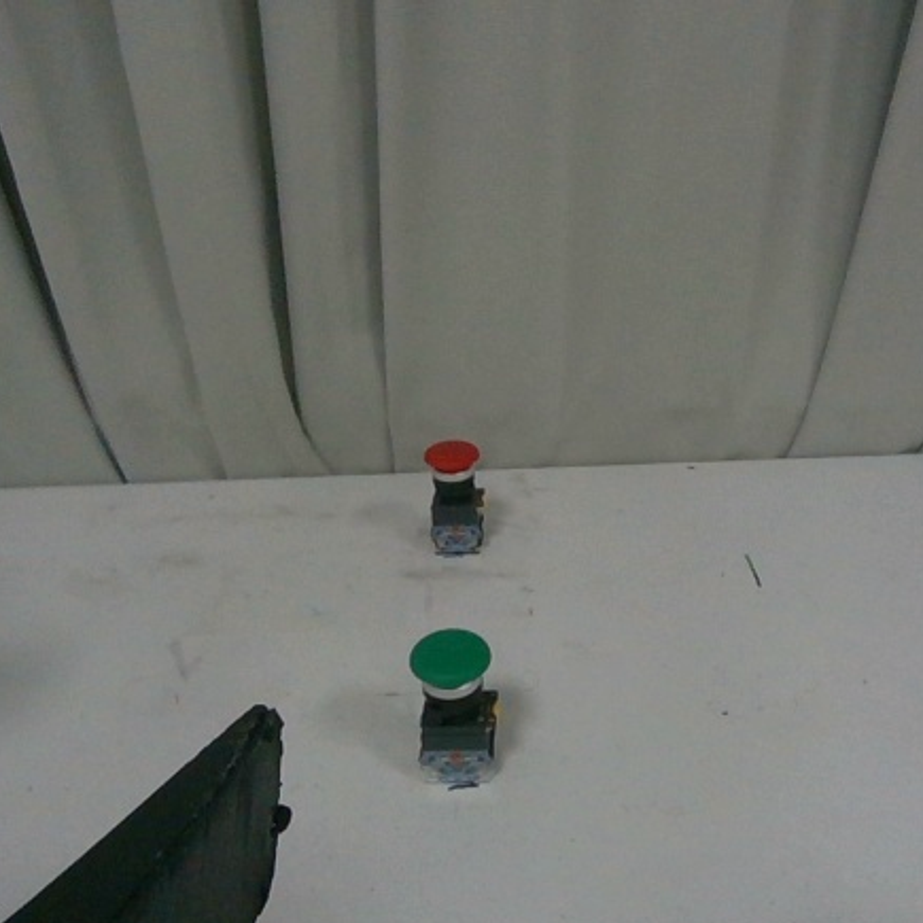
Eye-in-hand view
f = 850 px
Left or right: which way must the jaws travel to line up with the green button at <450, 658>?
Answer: left
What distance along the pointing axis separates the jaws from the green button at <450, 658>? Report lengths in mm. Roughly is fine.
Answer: 232
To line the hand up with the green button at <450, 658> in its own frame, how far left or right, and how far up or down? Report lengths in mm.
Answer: left: 44; down: 183
